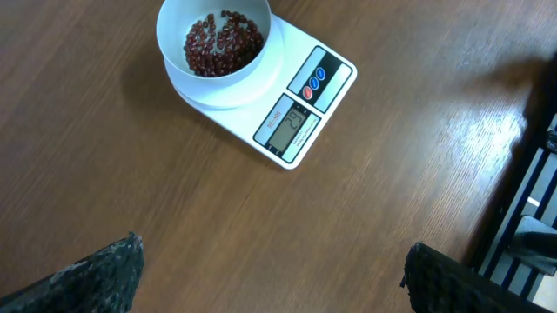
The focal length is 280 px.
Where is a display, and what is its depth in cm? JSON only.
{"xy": [292, 122], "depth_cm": 33.6}
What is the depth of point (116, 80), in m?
0.38
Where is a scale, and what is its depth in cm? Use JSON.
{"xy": [283, 101], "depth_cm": 33.7}
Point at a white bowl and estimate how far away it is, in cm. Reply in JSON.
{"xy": [183, 12], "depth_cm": 31.7}
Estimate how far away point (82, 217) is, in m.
0.35
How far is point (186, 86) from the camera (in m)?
0.32
